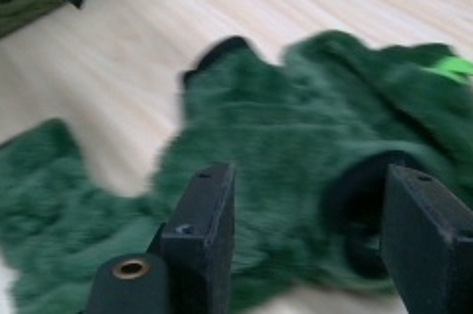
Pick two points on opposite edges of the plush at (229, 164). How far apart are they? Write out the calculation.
Real span ≈ 13.1 cm
Opposite edges: (212, 48), (251, 305)
Apparent span = √((251 - 212)² + (305 - 48)²) = 260 px
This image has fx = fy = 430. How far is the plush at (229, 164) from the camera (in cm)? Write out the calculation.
Distance = focal length × real span / apparent span = 430 × 13.1 / 260 = 21.7 cm
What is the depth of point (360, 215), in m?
0.155
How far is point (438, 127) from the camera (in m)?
0.189
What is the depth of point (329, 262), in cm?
16.8
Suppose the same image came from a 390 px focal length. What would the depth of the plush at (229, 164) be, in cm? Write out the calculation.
Distance = focal length × real span / apparent span = 390 × 13.1 / 260 = 19.6 cm
